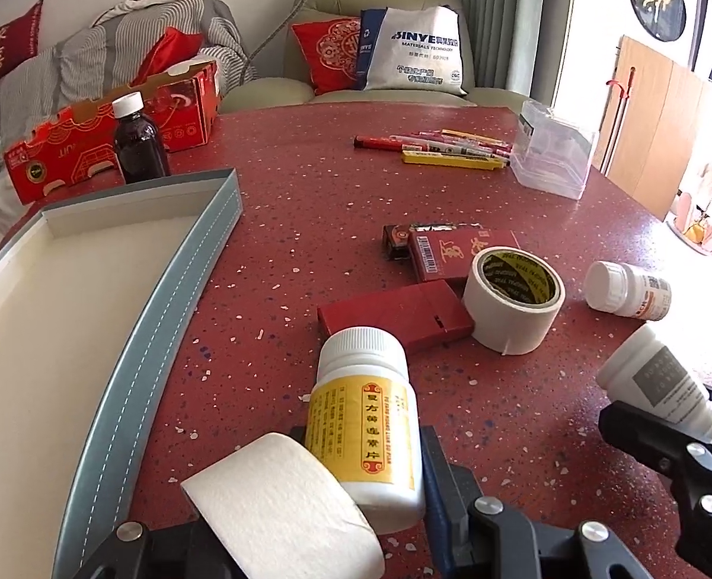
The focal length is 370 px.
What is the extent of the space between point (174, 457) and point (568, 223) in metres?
0.314

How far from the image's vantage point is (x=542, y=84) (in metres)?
1.132

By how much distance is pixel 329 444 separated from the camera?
3.41 inches

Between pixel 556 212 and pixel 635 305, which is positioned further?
pixel 556 212

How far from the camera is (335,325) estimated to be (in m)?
0.160

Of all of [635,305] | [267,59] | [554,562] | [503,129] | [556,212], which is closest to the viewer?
[554,562]

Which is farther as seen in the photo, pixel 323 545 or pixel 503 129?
pixel 503 129

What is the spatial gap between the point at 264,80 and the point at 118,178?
804 mm

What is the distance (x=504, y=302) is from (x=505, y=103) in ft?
3.426

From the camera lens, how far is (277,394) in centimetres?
14.4

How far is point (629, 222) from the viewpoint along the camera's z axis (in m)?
0.288

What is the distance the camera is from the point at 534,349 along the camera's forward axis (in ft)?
0.537

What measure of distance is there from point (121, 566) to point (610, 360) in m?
0.169

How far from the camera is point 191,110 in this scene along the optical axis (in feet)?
1.184

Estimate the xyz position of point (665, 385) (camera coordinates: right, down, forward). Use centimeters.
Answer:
(11.6, 3.0, 9.6)

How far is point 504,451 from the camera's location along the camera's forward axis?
12.5cm

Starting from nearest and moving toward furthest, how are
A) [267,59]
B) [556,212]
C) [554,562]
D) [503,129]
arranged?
[554,562] < [556,212] < [503,129] < [267,59]

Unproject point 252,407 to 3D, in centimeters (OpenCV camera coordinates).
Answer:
(-4.3, 4.7, 14.0)

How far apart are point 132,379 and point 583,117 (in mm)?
1674

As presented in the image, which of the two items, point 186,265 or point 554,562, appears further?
point 186,265

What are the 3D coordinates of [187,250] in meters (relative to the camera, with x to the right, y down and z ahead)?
(-0.083, -0.022, 0.167)

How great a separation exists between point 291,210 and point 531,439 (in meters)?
0.212

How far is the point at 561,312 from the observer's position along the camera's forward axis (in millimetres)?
186
